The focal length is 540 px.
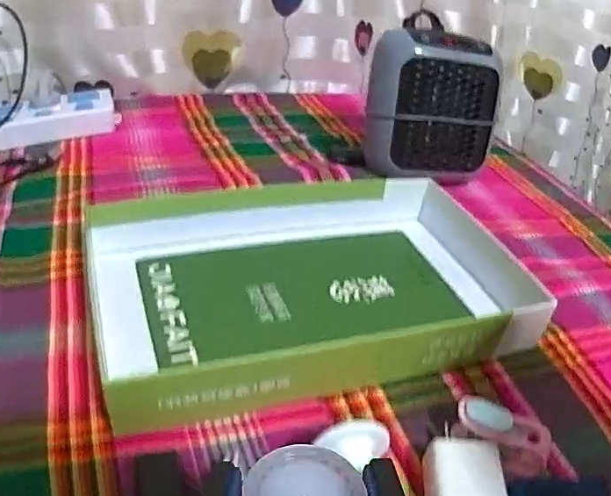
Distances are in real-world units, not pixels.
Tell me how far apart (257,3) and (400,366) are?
47.8cm

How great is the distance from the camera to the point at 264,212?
351 mm

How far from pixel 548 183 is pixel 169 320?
1.405 ft

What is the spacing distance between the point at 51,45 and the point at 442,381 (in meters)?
0.519

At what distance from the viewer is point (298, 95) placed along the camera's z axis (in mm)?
649

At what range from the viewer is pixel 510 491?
7.69 inches

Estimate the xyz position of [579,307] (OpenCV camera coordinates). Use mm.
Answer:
(190, 35, 339)

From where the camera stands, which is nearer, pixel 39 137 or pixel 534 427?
pixel 534 427

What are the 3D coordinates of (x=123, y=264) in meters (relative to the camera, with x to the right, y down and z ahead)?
(-0.110, 0.008, 0.314)

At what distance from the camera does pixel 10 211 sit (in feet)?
1.179

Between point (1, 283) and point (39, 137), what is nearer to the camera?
point (1, 283)

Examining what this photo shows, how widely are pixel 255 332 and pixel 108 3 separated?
0.435m

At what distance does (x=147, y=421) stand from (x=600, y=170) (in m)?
1.021

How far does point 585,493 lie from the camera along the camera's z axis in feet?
0.642

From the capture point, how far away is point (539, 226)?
437 millimetres

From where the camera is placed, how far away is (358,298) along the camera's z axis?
313 mm

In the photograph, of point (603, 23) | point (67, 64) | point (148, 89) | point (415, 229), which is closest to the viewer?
point (415, 229)

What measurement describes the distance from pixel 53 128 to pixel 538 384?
1.501 ft

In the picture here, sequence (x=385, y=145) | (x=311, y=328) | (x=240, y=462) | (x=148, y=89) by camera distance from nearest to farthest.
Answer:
(x=240, y=462), (x=311, y=328), (x=385, y=145), (x=148, y=89)

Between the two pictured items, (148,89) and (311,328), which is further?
(148,89)

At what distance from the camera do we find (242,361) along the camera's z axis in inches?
8.44

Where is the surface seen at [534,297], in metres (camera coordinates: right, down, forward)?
(0.133, 0.025, 0.295)

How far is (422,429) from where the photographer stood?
23.8 cm
